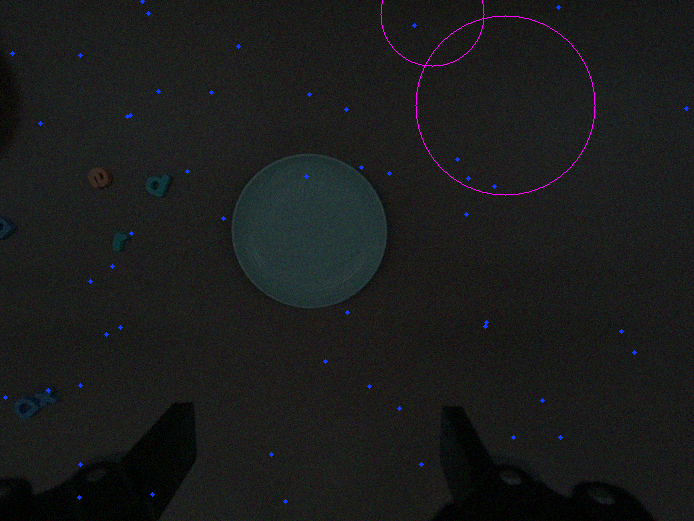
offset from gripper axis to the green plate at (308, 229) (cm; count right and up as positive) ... -4.0, 5.7
